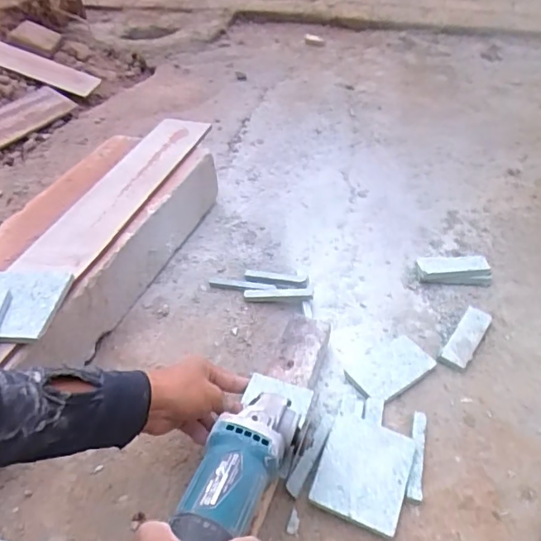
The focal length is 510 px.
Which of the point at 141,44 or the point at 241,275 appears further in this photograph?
the point at 141,44

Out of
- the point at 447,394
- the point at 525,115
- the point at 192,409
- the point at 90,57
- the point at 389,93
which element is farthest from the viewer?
the point at 90,57

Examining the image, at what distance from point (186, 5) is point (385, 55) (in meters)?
0.834

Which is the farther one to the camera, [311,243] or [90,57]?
[90,57]

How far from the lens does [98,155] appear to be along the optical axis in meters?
0.884

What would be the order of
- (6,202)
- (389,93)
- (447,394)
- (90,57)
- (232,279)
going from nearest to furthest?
(447,394)
(232,279)
(6,202)
(389,93)
(90,57)

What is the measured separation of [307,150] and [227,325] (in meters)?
0.520

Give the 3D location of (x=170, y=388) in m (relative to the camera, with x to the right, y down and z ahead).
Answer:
(-0.090, 0.106, 0.459)

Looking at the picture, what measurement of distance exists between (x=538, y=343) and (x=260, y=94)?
94.6 centimetres

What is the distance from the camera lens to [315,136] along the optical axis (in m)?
1.138

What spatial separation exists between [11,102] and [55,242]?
713mm

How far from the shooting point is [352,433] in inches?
21.04

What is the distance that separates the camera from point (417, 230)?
2.811ft

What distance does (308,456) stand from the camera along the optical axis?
529mm

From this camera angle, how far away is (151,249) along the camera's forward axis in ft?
2.482

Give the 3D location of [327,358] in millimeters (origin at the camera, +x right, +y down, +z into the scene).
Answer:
(71, 110, 637)

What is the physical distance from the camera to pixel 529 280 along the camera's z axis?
0.754 metres

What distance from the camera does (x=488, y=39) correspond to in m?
1.540

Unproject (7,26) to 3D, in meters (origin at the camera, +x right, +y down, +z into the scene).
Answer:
(-0.785, -0.730, 1.526)

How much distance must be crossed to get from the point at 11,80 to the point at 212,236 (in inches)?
31.56

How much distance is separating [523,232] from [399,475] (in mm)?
505

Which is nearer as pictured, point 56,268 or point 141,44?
point 56,268

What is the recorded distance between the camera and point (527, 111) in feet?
3.726
